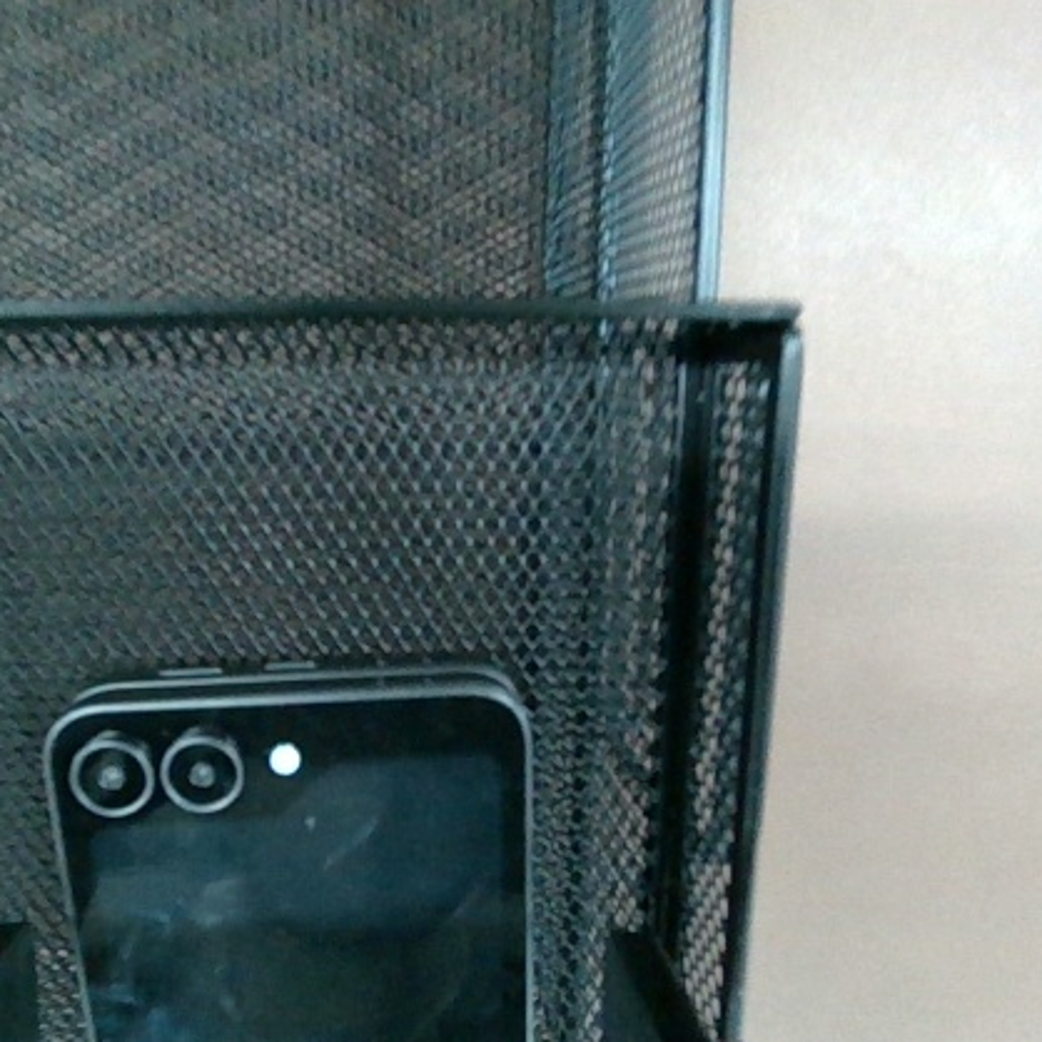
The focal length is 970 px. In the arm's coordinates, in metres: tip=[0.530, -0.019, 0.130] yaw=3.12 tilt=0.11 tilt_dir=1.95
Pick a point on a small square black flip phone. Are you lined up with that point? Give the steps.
Small square black flip phone: pixel (290, 913)
Spot straight below the gripper: (329, 953)
Gap right in the image: about -0.005 m
Gap up in the image: about 0.015 m
Image right, in the arm's axes = (cos(yaw), sin(yaw)) = (cos(3.12), sin(3.12)) = (-1.000, 0.022)
Image up, in the arm's axes = (-sin(yaw), cos(yaw)) = (-0.022, -1.000)
Move = gap right * image right + gap up * image up = -0.005 * (-1.000, 0.022) + 0.015 * (-0.022, -1.000) = (0.005, -0.015) m
New position = tip + move = (0.530, -0.019) + (0.005, -0.015) = (0.535, -0.034) m
Distance to move = sqrt(0.005^2 + (-0.015)^2) = 0.016 m
Lined up (within 0.02 m)? 0.016 < 0.02, so yes
